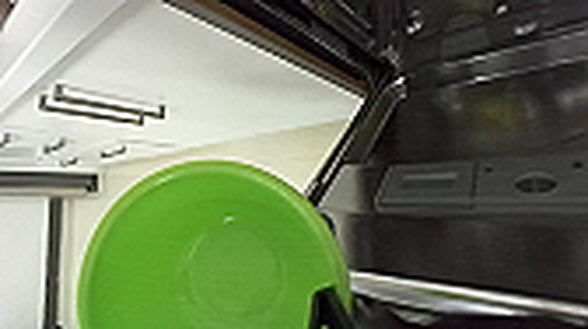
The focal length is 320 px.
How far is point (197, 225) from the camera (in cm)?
18.5
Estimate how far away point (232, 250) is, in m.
0.19
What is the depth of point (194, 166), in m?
0.17
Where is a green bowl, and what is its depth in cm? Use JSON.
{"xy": [211, 253], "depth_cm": 18.7}
